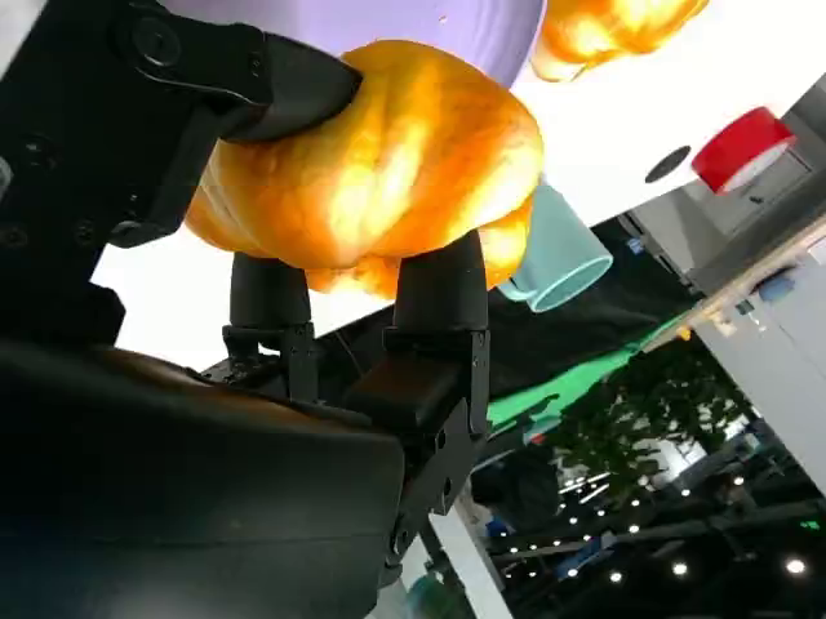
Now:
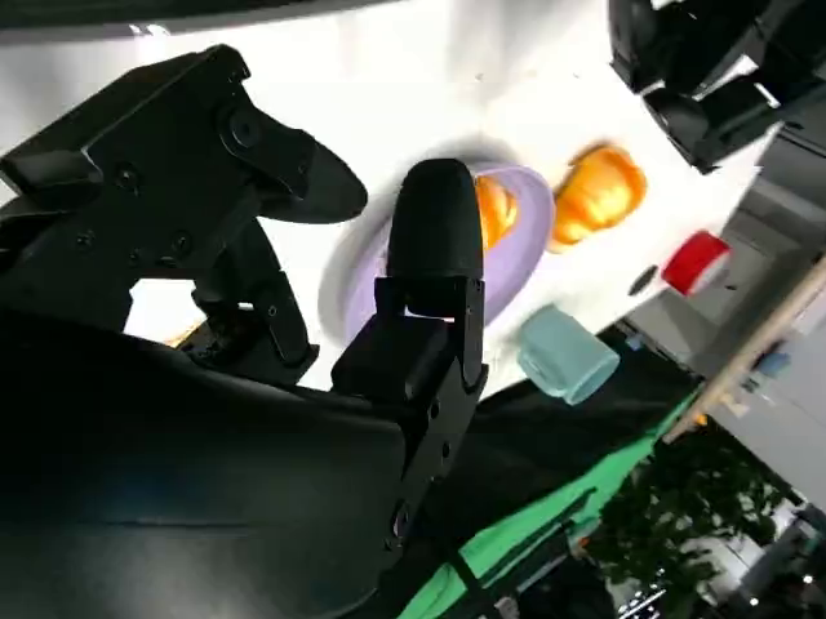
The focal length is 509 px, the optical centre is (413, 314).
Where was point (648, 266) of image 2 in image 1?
[678, 147]
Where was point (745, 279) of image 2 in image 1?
[774, 193]
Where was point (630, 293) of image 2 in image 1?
[648, 179]
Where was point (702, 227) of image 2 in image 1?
[762, 106]
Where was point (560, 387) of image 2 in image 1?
[527, 289]
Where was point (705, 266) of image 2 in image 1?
[753, 157]
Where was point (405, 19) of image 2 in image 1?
out of view
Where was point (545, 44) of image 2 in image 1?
out of view
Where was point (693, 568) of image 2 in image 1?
[640, 463]
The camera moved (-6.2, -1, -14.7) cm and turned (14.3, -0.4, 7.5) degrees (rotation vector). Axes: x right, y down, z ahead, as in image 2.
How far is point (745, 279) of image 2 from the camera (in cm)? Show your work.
Same point in image 1: (774, 193)
Lens distortion: small
Corrected for the turn = (774, 193) rotated by (-14.3, 0.4, -7.5) degrees = (755, 277)
Disparity in x = 755 - 745 = 10 px
Pixels from centre = 755 - 413 = 342 px
Depth = (focal length * move right - pixels from centre * move ahead) / disparity = (509 * (-6.2) - 342 * (-14.7)) / 10 = (-3155.8 - (-5027.4)) / 10 = 1871.6 / 10 = 187.2 cm
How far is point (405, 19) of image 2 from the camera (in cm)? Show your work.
Same point in image 1: out of view, so can't triangulate
Depth by eye ≈ 24.0 cm
